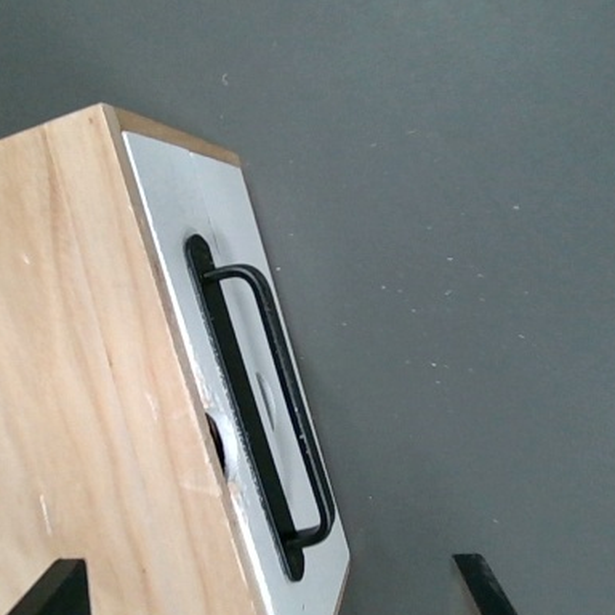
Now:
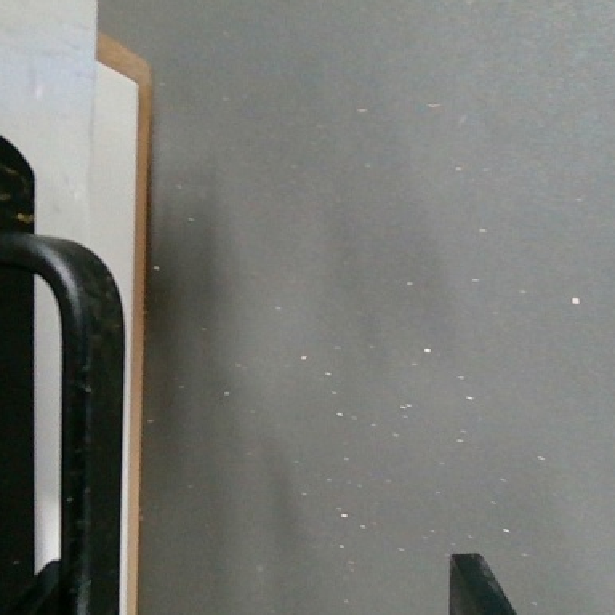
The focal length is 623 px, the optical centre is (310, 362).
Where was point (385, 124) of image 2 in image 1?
[388, 147]
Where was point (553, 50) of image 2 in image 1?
[465, 86]
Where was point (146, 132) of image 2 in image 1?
[247, 193]
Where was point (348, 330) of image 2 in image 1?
[404, 264]
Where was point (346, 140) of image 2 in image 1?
[370, 162]
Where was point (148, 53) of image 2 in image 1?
[233, 148]
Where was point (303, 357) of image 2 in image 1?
[383, 288]
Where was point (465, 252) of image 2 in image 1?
[453, 201]
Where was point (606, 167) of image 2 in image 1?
[510, 136]
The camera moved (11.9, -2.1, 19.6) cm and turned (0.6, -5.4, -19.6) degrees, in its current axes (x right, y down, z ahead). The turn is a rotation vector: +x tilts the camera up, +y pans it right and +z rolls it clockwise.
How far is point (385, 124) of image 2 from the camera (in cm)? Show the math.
Same point in image 1: (388, 147)
Lens distortion: small
With the camera's turn undone = (388, 147) rotated by (-0.6, 5.4, 19.6) degrees = (515, 199)
Disparity in x = 515 - 385 = 130 px
Pixels from centre = 515 - 310 = 205 px
Depth = (focal length * move right - pixels from centre * move ahead) / disparity = (623 * 11.9 - 205 * 19.6) / 130 = (7413.7 - 4018) / 130 = 3395.7 / 130 = 26.1 cm
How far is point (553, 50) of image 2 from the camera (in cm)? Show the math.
Same point in image 1: (465, 86)
Lens distortion: small
With the camera's turn undone = (465, 86) rotated by (-0.6, 5.4, 19.6) degrees = (614, 164)
Disparity in y = 164 - 50 = 114 px
Pixels from centre = 164 - 362 = -198 px
Depth = (focal length * move down - pixels from centre * move ahead) / disparity = (623 * (-2.1) - (-198) * 19.6) / 114 = (-1308.3 - (-3880.8)) / 114 = 2572.5 / 114 = 22.6 cm
